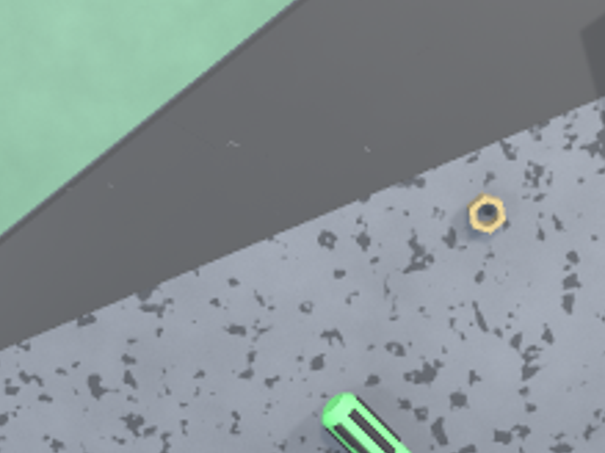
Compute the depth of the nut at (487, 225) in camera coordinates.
Roughly 41.2 centimetres.
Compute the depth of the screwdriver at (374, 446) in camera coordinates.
Roughly 42.3 centimetres.
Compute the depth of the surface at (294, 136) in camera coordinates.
Roughly 41.0 centimetres.
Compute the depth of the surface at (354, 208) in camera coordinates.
Roughly 41.6 centimetres.
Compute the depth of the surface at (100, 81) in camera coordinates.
Roughly 121.5 centimetres.
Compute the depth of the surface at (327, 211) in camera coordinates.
Roughly 41.7 centimetres.
